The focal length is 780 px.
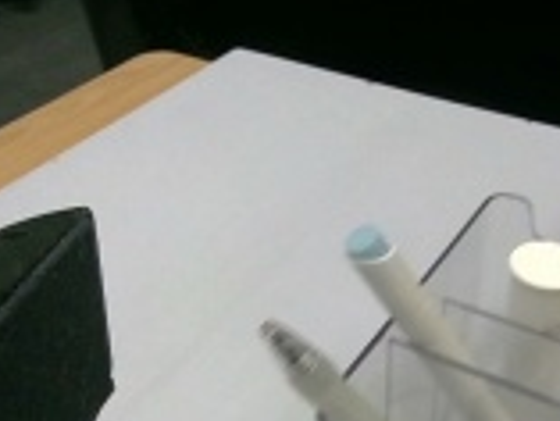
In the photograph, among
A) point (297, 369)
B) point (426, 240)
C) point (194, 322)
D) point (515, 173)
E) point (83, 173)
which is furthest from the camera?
point (83, 173)

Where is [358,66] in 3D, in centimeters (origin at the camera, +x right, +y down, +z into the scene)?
(12.2, -21.8, 120.2)

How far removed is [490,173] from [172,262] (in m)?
0.204

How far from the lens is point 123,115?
61.2cm

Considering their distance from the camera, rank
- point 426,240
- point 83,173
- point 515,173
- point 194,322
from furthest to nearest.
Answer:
point 83,173, point 515,173, point 426,240, point 194,322

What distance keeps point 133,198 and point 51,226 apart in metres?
0.392

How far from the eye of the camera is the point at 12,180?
1.781 ft

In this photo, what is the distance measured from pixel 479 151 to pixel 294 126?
0.129 metres

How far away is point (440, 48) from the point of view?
1.058m

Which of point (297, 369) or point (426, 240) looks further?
point (426, 240)

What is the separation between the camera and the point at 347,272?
41.2 centimetres

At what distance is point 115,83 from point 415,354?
1.600 ft

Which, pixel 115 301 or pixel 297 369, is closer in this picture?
pixel 297 369

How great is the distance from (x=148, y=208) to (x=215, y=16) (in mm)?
1011

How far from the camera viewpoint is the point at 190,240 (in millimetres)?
446

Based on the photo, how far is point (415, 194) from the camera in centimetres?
46.8

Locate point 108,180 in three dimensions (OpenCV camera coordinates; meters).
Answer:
(-0.107, -0.018, 0.505)

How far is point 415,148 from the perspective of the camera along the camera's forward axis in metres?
0.512

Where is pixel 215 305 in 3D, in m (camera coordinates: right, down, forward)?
(-0.032, 0.049, 0.398)

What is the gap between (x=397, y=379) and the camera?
234 millimetres

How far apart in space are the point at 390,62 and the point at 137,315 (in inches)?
32.54

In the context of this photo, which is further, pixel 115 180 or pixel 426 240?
pixel 115 180

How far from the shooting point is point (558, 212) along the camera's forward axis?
0.441 meters
